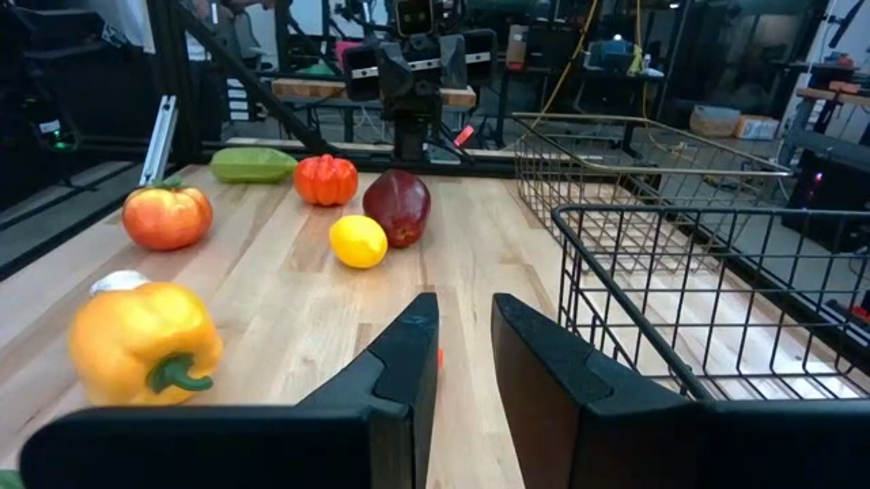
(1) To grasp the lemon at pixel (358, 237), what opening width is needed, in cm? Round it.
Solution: Roughly 5 cm
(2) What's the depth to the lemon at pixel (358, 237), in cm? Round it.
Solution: Roughly 43 cm
